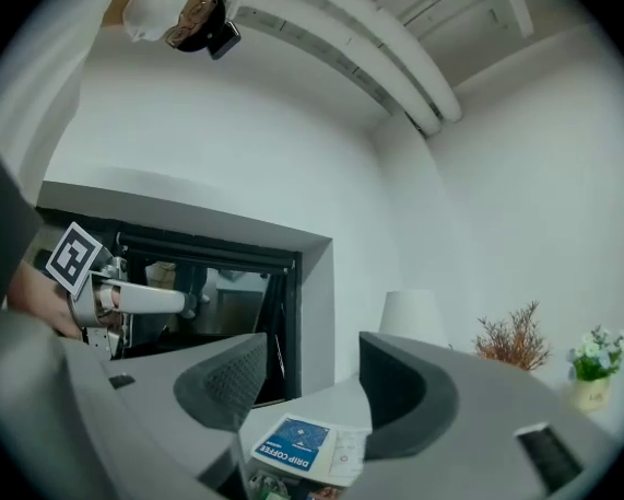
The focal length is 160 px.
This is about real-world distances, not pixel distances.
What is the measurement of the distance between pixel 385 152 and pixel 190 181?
1.408m

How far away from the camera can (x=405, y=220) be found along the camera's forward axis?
102.3cm

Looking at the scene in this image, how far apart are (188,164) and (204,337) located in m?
1.215

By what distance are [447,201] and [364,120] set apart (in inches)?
40.62

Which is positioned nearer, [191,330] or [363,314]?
[363,314]

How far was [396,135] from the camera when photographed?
3.678 feet

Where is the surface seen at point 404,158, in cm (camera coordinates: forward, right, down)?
(106.2, 71.1, -70.7)

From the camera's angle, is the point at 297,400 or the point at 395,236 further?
the point at 395,236

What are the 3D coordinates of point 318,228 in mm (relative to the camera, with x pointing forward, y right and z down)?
(681, 28, -92)

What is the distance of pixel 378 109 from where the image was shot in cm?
110.7

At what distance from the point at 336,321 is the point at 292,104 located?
1.261 meters

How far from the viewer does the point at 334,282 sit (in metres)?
0.654

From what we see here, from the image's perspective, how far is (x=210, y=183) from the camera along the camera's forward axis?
479 mm

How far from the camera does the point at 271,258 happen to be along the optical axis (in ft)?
2.695

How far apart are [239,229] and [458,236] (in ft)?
3.916

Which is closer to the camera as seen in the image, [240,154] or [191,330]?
[240,154]

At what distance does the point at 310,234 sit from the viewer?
67.2cm

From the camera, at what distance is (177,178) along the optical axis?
16.47 inches

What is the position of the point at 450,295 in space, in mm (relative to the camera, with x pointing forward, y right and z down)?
(711, 752, 247)

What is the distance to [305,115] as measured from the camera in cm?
88.0

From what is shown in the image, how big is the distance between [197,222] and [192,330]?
99.5cm

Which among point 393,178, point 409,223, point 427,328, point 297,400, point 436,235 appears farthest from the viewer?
point 393,178

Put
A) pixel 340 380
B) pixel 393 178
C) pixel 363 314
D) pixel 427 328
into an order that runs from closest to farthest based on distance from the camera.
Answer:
1. pixel 427 328
2. pixel 340 380
3. pixel 363 314
4. pixel 393 178
